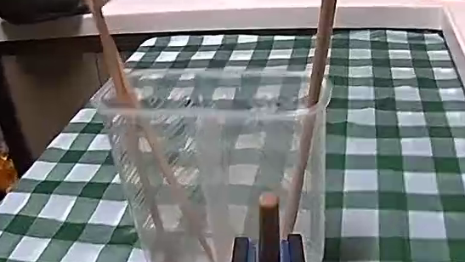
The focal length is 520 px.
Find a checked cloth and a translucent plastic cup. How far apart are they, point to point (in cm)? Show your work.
Checked cloth: at (405, 190), depth ≈ 46.9 cm
Translucent plastic cup: at (225, 133), depth ≈ 32.4 cm
Offset across the image ≈ 16.3 cm
Depth offset = 46.9 − 32.4 = 14.5 cm
Total distance = √(offset across the image² + depth offset²) = √(16.3² + 14.5²) = 21.8 cm
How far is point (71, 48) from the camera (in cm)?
89.3
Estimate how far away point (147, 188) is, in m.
0.363
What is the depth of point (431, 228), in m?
0.423
